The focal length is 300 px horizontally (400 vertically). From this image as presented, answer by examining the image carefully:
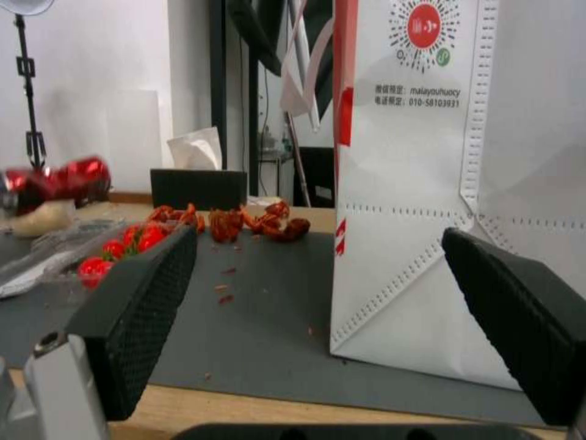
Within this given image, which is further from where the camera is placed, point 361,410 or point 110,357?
point 361,410

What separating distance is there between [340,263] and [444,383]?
0.107 m

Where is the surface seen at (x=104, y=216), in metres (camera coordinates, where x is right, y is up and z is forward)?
(-0.456, 0.003, 0.694)

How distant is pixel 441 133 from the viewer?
21.1 cm

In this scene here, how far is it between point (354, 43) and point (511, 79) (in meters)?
0.107

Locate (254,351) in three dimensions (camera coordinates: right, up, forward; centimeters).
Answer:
(-3.6, -9.1, 26.6)

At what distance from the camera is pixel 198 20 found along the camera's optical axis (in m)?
0.984

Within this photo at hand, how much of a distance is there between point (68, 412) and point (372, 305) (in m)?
0.207

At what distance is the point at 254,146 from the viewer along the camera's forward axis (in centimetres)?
138.8

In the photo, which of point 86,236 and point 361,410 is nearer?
point 361,410

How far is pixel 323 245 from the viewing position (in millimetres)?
527

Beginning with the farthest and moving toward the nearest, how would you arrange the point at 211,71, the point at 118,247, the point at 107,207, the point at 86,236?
the point at 211,71 > the point at 107,207 > the point at 86,236 > the point at 118,247

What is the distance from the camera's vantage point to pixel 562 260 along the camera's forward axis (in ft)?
0.648

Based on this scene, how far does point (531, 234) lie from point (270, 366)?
0.210 m

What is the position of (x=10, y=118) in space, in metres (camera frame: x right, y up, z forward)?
(-0.872, 0.229, 0.891)

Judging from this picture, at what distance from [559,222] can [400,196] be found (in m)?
0.104

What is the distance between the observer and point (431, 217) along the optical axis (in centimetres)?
21.8

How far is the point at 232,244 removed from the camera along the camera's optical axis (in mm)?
517

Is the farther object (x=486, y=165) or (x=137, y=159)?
(x=137, y=159)

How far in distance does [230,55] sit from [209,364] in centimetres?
98.0

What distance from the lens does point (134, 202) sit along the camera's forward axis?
849 mm

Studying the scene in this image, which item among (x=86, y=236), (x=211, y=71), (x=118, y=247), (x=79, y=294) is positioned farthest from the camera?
(x=211, y=71)

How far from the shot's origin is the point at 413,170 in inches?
8.54
